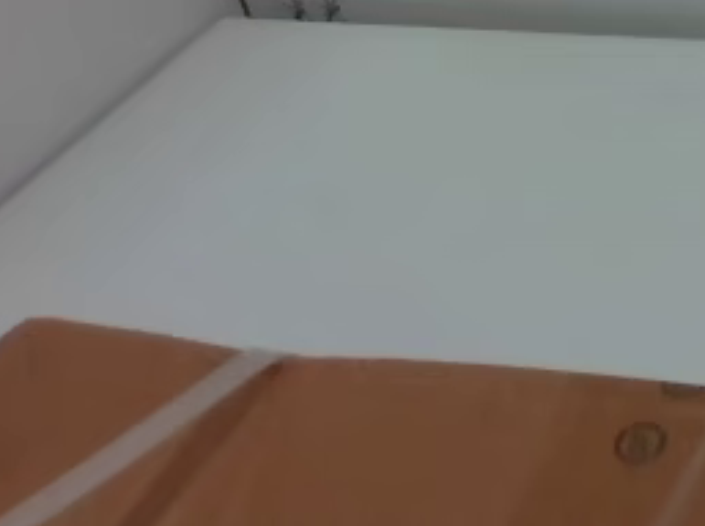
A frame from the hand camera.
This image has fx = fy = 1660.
camera-nearest of pixel (x=182, y=20) and pixel (x=50, y=253): pixel (x=50, y=253)
camera-nearest of pixel (x=179, y=220) and pixel (x=248, y=458): pixel (x=248, y=458)
camera depth of pixel (x=412, y=141) (centimeters): 78.8
estimated 3D distance, pixel (x=6, y=163) to pixel (x=182, y=20) (centimeters): 14.6
pixel (x=6, y=163) distance from viewpoint (centimeters): 86.3
Euclidean distance pixel (x=412, y=141) to pixel (x=50, y=253) (centimeters): 18.6
camera range to pixel (x=525, y=94) (centimeters): 79.0
pixel (x=525, y=94) distance from pixel (x=248, y=458) (centimeters): 29.4
